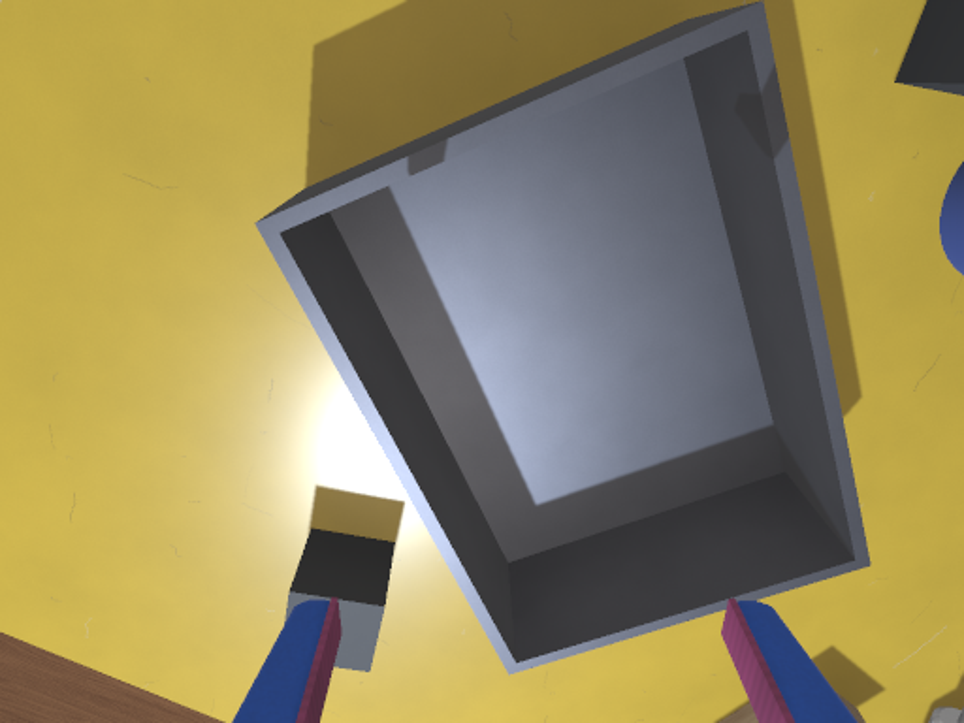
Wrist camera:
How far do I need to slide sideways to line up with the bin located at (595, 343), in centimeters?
right: 3.6 cm

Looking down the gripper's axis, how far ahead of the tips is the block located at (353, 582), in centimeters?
11.5 cm

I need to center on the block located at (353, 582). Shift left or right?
left

